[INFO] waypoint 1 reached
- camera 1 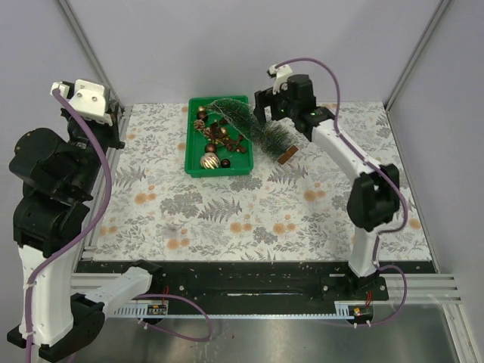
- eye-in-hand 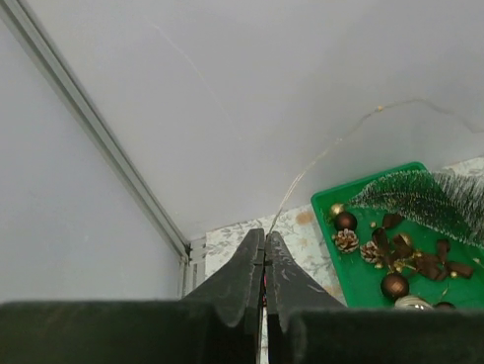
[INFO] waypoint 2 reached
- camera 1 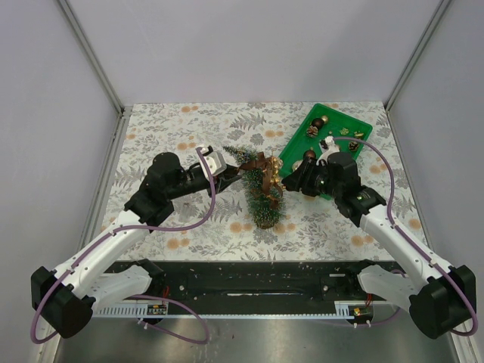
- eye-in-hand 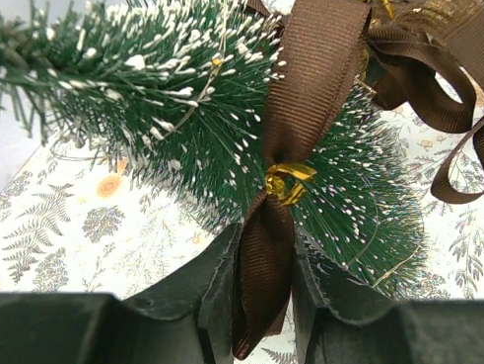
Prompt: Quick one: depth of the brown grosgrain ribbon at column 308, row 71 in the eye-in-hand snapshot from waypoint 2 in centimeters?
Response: 10.3 cm from the camera.

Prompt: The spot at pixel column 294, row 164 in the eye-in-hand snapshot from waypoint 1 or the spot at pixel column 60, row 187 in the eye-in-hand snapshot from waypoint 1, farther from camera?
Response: The spot at pixel column 294, row 164 in the eye-in-hand snapshot from waypoint 1 is further.

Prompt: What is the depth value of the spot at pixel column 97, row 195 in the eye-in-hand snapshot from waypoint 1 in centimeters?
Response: I'd say 67.5 cm.

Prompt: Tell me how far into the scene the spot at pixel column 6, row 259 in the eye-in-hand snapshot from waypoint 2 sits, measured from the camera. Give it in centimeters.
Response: The camera is 54.5 cm from the spot at pixel column 6, row 259 in the eye-in-hand snapshot from waypoint 2.

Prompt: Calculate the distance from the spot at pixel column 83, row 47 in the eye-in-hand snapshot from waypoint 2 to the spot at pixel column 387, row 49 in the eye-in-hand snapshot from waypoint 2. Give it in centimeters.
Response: Straight line: 9.8 cm.

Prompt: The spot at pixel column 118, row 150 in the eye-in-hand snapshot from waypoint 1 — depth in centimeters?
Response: 74.5 cm or so.

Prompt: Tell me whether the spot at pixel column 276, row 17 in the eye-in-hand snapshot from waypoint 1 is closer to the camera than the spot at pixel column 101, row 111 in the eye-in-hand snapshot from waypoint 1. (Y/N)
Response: Y

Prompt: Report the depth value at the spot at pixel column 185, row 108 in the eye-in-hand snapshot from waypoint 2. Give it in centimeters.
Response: The spot at pixel column 185, row 108 in the eye-in-hand snapshot from waypoint 2 sits about 10.8 cm away.

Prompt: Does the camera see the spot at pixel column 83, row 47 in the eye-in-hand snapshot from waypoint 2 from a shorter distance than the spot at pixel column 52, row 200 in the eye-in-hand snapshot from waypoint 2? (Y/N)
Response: Y

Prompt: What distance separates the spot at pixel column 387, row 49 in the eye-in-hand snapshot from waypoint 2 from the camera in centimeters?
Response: Looks like 13.2 cm.

